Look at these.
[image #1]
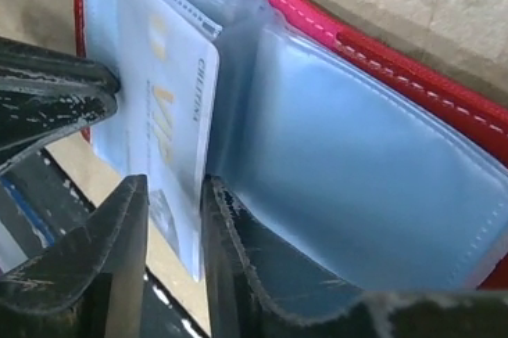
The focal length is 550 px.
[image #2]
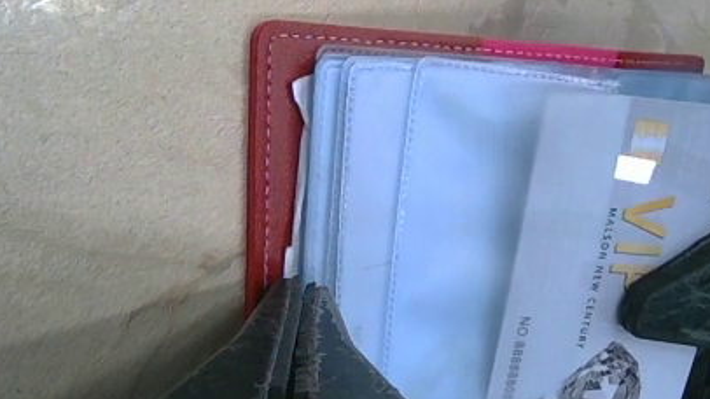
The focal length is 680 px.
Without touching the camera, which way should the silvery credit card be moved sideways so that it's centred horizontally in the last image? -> left
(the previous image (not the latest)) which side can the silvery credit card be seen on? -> left
